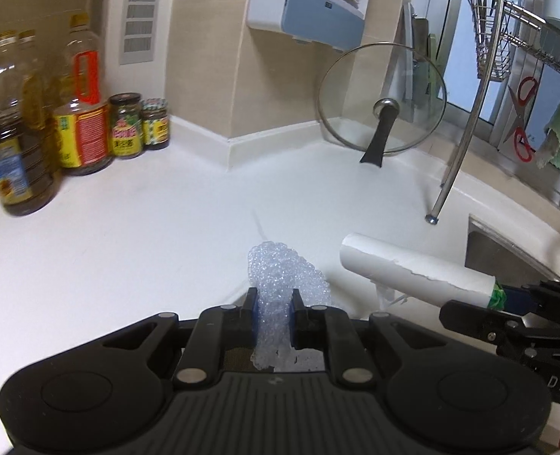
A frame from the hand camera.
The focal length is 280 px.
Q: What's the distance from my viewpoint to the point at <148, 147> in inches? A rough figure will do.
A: Roughly 21 in.
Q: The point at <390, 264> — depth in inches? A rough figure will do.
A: Roughly 7 in.
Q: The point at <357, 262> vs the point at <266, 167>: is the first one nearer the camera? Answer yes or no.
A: Yes.
